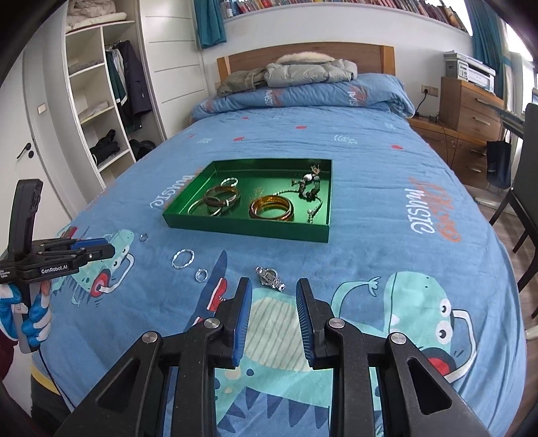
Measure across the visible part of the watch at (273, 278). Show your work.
Physical span: about 3.8 cm
Endpoints: (256, 272), (284, 283)
Span in the image = sqrt((284 - 256)^2 + (283 - 272)^2) = 30 px
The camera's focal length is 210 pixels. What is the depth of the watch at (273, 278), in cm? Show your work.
Depth = focal length * physical span / span in the image = 210 * 3.8 / 30 = 26.6 cm
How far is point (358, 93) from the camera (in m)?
1.003
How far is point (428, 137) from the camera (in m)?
1.075
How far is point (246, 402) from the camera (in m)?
0.157
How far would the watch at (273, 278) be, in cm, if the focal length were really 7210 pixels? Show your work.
Depth = focal length * physical span / span in the image = 7210 * 3.8 / 30 = 913.3 cm
